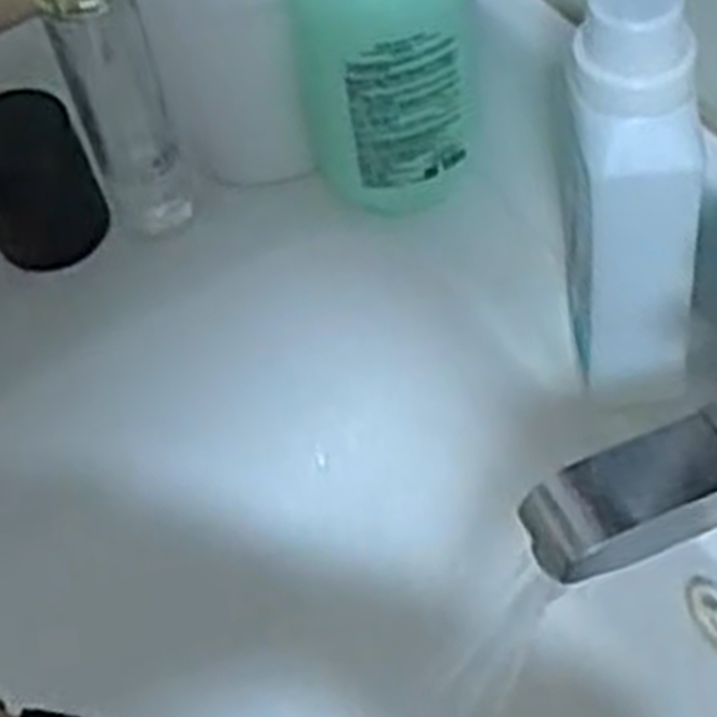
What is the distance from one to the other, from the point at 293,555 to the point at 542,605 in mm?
124

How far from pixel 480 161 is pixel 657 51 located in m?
0.237

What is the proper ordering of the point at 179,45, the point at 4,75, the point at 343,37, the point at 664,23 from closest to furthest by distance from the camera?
the point at 664,23
the point at 343,37
the point at 179,45
the point at 4,75

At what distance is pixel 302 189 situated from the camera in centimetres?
70.5

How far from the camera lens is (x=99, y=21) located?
1.902 ft

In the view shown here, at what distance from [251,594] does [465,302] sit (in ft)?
0.586

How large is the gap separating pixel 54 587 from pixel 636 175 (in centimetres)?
36.3

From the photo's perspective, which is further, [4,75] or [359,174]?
[4,75]

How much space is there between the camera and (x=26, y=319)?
683 millimetres

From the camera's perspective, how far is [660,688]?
0.654 metres

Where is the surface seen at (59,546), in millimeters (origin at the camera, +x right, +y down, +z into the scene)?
(-142, 88, 677)

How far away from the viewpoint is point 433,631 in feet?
2.263

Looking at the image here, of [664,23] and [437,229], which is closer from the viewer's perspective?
[664,23]

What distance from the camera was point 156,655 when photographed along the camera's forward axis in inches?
27.44

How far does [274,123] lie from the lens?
26.84 inches

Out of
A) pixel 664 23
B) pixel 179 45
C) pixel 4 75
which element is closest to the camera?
pixel 664 23

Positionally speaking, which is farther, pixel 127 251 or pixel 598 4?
pixel 127 251

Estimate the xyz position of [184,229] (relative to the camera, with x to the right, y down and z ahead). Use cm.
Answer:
(-8.9, -6.6, 70.0)

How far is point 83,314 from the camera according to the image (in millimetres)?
684

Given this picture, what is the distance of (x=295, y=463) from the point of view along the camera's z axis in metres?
0.689

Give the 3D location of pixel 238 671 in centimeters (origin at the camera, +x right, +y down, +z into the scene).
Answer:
(-5.8, 15.2, 70.1)

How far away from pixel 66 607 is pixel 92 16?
0.287 metres

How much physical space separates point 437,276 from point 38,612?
0.251m
